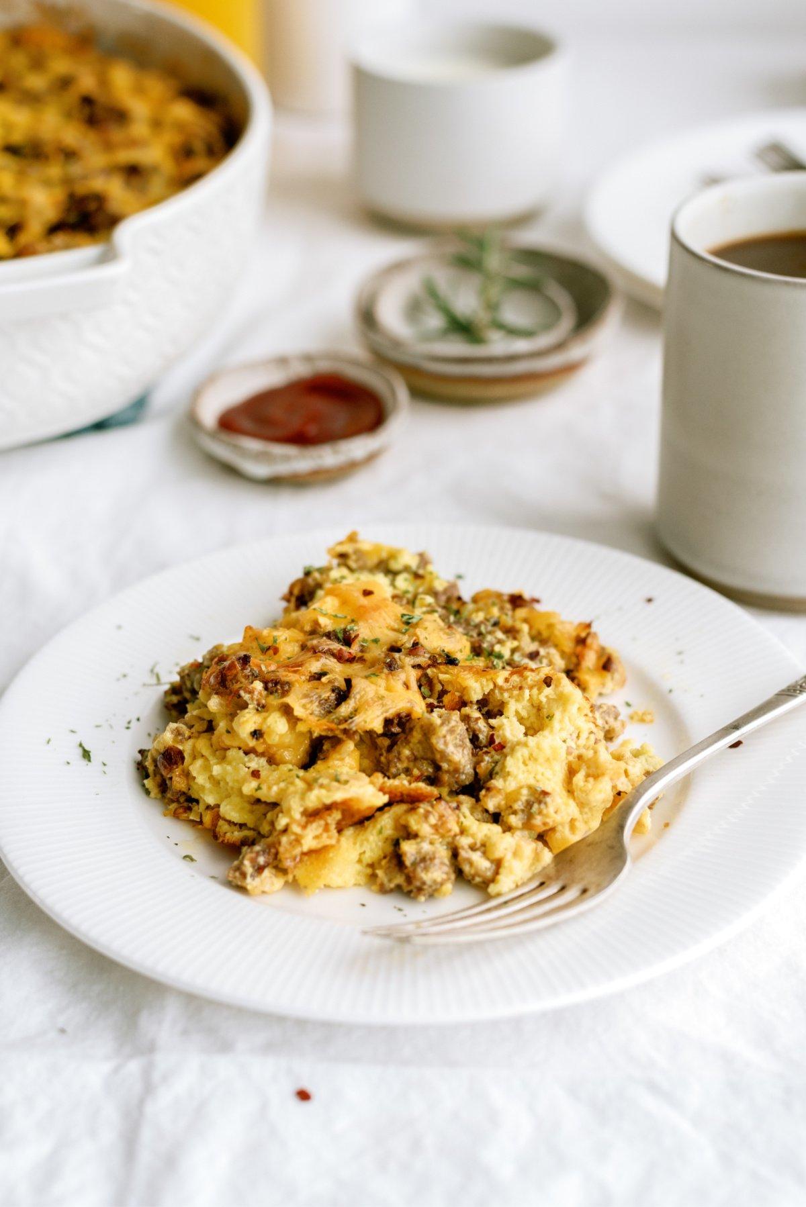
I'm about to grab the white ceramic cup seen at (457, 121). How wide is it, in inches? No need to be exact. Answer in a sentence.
To grasp the white ceramic cup seen at (457, 121), the gripper must open about 4 inches.
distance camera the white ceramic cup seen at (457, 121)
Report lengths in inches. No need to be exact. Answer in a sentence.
From the look of it, the white ceramic cup seen at (457, 121) is 33 inches from the camera.
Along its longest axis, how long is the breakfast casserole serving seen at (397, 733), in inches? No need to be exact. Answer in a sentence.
The overall length of the breakfast casserole serving seen at (397, 733) works out to 6 inches.
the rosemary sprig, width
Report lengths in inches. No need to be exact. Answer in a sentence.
The rosemary sprig measures 2 inches across.
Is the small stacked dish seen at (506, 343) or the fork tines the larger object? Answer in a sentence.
Size-wise, of the fork tines and the small stacked dish seen at (506, 343), the bigger one is the small stacked dish.
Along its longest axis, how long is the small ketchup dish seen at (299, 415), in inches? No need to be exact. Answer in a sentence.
The maximum extent of the small ketchup dish seen at (299, 415) is roughly 3 inches.
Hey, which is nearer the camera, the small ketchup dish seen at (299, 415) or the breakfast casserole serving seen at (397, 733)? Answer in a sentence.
Of the breakfast casserole serving seen at (397, 733) and the small ketchup dish seen at (299, 415), the one nearer the lens is the breakfast casserole serving.
